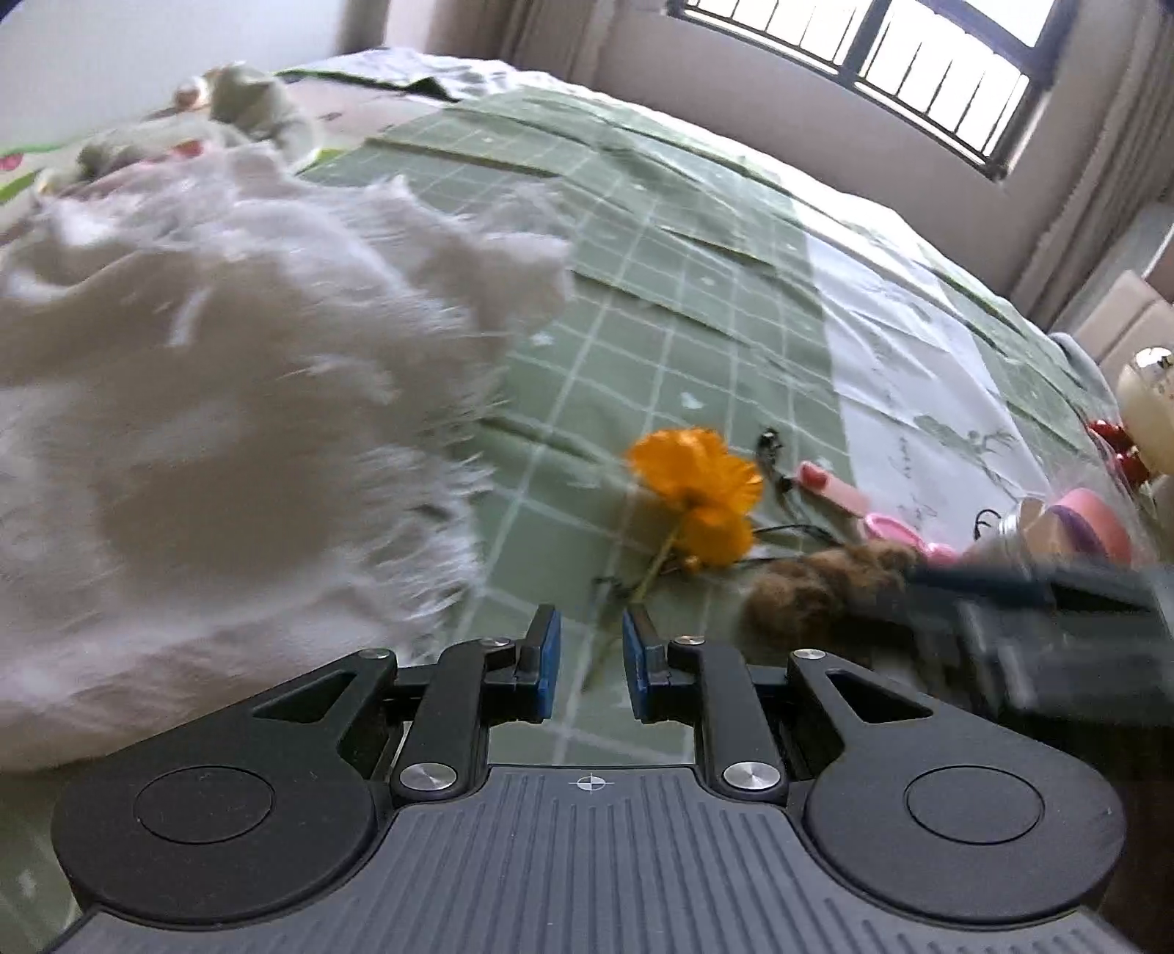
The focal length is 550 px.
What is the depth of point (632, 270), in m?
0.428
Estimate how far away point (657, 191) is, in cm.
58.3
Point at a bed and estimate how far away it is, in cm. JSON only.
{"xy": [660, 243], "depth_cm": 48.6}
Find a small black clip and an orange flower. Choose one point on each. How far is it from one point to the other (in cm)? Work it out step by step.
Small black clip: pixel (770, 442), depth: about 32.8 cm
Orange flower: pixel (698, 492), depth: about 25.9 cm
Difference across the image: about 6.7 cm
Depth difference = 32.8 - 25.9 = 6.9 cm
Distance = sqrt(difference across the image^2 + depth difference^2) = sqrt(6.7^2 + 6.9^2) = 9.6 cm
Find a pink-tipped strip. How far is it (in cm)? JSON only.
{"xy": [829, 486], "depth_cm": 32.0}
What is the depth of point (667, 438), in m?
0.260
